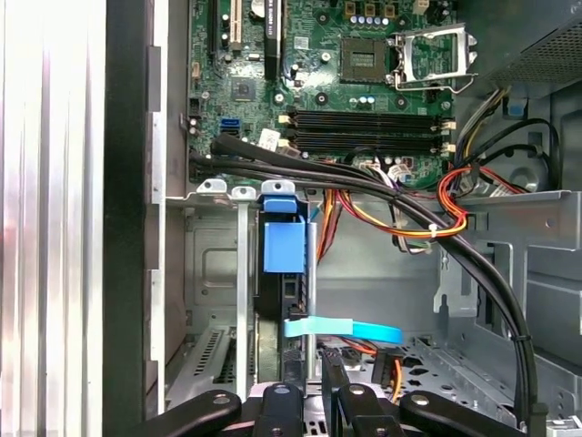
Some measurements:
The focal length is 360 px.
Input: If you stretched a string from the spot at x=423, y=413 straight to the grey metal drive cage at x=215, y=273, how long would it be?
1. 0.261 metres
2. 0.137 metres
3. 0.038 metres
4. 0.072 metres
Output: 1
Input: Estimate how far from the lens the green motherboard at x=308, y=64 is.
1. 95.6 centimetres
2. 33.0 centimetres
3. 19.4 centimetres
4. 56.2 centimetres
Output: 2
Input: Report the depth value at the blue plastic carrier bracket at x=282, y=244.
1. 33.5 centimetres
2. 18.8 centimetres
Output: 2
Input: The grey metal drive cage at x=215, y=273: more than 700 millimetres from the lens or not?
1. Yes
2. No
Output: 2
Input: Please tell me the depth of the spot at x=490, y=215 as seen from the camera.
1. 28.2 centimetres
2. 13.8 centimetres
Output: 1
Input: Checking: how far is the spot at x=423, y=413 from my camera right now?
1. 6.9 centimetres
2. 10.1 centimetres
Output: 2
